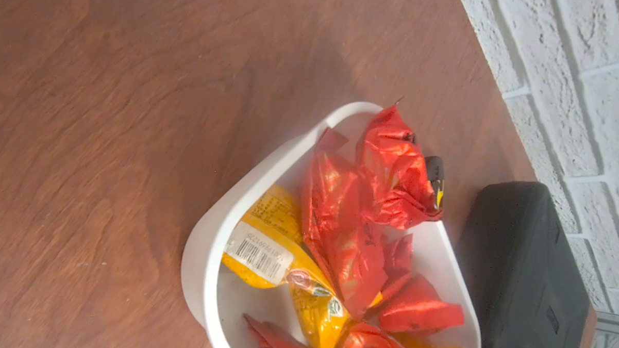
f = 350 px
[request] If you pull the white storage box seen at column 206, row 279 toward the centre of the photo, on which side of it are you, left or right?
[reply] right
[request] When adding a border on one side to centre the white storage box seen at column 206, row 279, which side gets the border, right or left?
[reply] left
